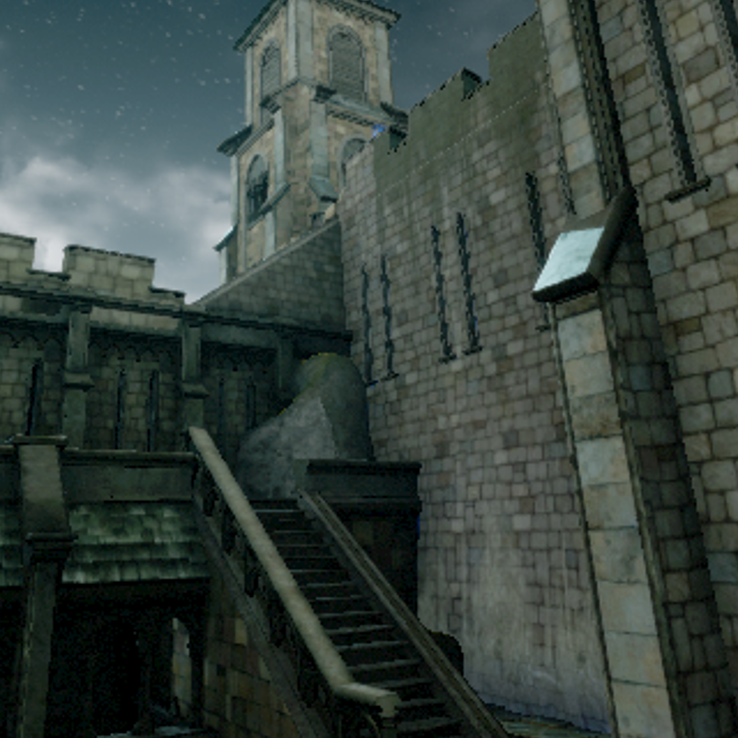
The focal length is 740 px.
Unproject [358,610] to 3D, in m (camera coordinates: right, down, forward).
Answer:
(-0.28, 4.20, 13.96)

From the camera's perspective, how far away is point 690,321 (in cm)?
961

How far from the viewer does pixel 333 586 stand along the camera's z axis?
554 inches

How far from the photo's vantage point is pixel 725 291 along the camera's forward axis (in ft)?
30.4

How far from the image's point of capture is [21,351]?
16516 millimetres

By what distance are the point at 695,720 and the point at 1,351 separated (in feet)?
47.8

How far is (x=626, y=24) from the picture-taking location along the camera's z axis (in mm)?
10547

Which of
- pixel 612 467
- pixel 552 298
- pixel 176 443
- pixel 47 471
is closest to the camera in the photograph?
pixel 612 467

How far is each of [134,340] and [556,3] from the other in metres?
12.3

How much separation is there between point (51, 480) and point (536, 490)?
918cm

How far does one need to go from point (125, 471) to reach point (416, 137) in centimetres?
1183

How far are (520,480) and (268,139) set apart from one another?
19.0 metres

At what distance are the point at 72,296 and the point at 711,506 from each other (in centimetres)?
1362

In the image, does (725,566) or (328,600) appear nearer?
(725,566)

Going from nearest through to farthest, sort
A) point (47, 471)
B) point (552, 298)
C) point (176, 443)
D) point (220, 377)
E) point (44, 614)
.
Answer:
1. point (552, 298)
2. point (44, 614)
3. point (47, 471)
4. point (176, 443)
5. point (220, 377)

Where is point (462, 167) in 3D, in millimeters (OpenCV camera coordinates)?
(2290, -5138, 18375)

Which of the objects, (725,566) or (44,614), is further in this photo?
(44,614)

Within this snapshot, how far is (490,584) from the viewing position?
52.5 ft

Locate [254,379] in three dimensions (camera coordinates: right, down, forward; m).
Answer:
(-3.17, 0.20, 20.01)

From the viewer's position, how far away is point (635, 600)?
886cm

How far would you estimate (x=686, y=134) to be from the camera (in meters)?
10.1

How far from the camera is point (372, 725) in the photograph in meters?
9.75

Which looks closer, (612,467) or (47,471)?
(612,467)
